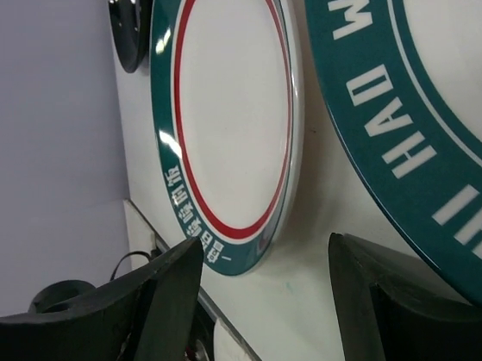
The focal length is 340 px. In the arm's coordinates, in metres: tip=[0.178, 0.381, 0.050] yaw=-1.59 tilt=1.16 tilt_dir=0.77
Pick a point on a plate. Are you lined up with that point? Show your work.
Plate: pixel (227, 79)
Spot straight below the gripper: (272, 243)
Offset right in the image ≈ -0.079 m
Offset up in the image ≈ 0.083 m
Image right, in the arm's axes = (cos(yaw), sin(yaw)) = (cos(-1.59), sin(-1.59)) = (-0.019, -1.000)
Image up, in the arm's axes = (-sin(yaw), cos(yaw)) = (1.000, -0.019)
Move = offset right × image right + offset up × image up = -0.079 × (-0.019, -1.000) + 0.083 × (1.000, -0.019) = (0.085, 0.077) m
New position = tip + move = (0.178, 0.381) + (0.085, 0.077) = (0.263, 0.458) m
Distance to move = √(0.085² + 0.077²) = 0.115 m
Lined up (within 0.02 m)? 0.115 ≥ 0.02, so no
